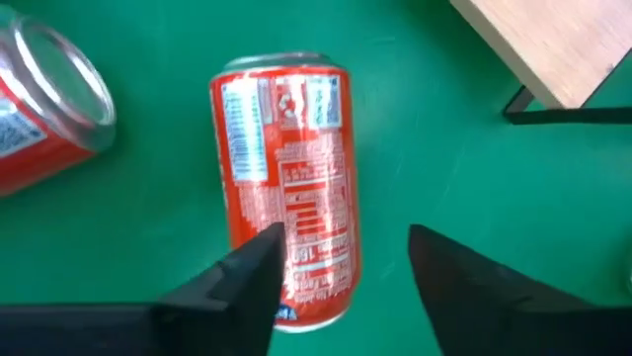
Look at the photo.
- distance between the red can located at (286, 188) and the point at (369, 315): 13.1cm
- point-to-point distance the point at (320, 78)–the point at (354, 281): 8.3cm
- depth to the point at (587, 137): 21.3cm
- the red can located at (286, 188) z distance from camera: 11.7cm
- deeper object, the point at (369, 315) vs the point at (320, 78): The point at (369, 315)
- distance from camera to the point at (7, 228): 16.4cm
